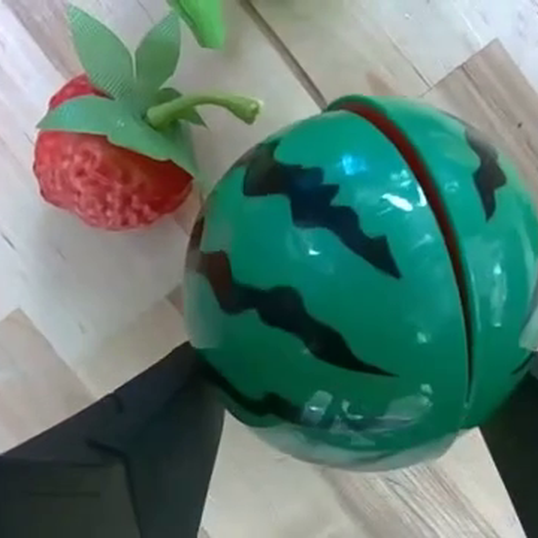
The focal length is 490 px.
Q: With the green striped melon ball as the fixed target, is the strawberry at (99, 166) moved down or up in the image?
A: Down.
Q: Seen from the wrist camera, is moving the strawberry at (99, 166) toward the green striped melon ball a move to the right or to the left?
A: Right.
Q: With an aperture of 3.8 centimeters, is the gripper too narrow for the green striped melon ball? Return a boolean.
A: True
